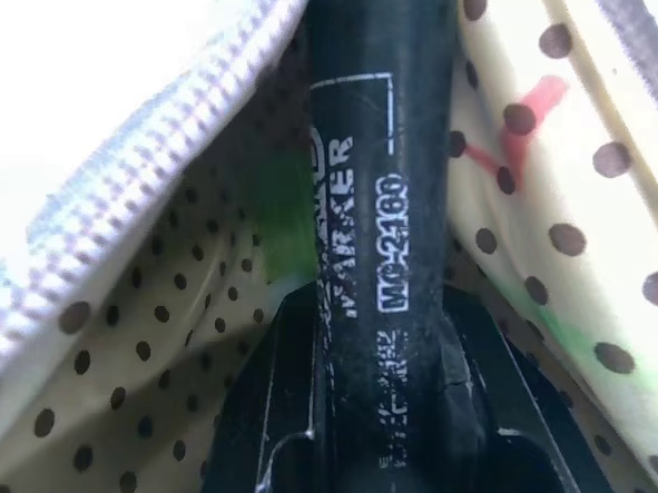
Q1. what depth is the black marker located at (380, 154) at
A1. The black marker located at (380, 154) sits 2.3 inches from the camera.

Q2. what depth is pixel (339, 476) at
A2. Pixel (339, 476) sits 2.6 inches from the camera.

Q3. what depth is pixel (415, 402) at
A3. Pixel (415, 402) sits 2.5 inches from the camera.

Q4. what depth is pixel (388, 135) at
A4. Pixel (388, 135) sits 2.3 inches from the camera.

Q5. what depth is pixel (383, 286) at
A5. Pixel (383, 286) sits 2.4 inches from the camera.

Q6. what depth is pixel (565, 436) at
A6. Pixel (565, 436) sits 2.3 inches from the camera.

